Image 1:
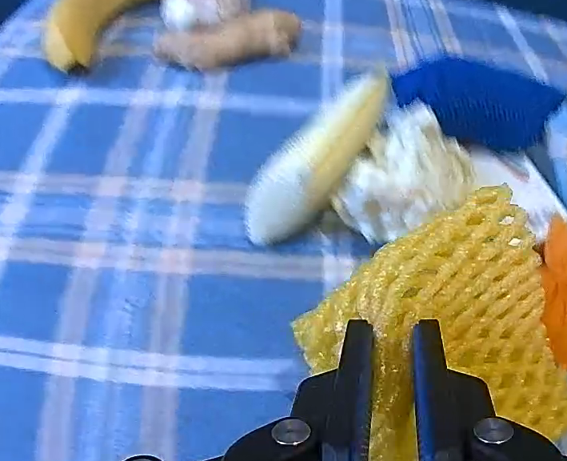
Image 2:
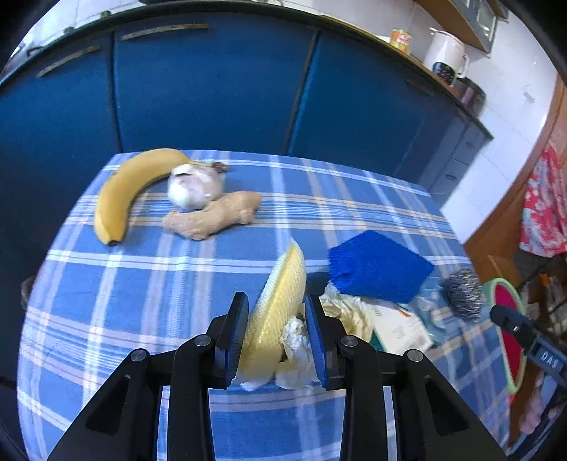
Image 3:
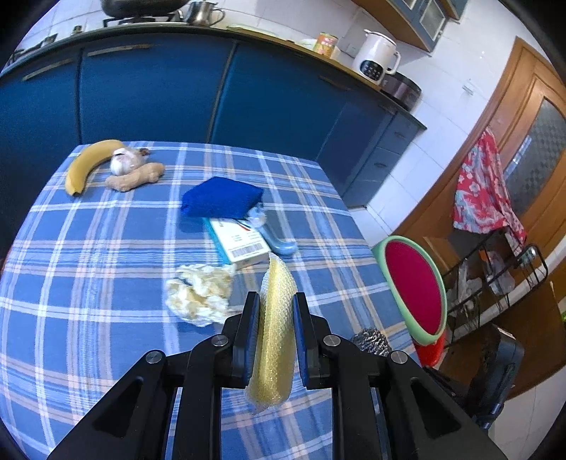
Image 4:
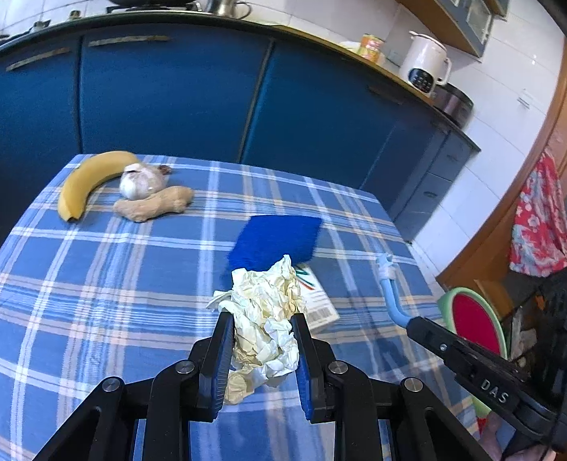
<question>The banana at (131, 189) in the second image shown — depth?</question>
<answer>183 mm</answer>
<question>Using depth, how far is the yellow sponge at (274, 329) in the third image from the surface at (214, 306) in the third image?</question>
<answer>80 mm</answer>
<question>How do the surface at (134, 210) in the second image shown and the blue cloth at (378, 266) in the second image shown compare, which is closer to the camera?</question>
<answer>The blue cloth at (378, 266) in the second image shown</answer>
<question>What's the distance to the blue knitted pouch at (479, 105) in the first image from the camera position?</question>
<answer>206 mm</answer>
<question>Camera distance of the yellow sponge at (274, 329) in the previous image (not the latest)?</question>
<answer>100 mm</answer>
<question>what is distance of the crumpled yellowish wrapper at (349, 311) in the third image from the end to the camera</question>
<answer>128 mm</answer>
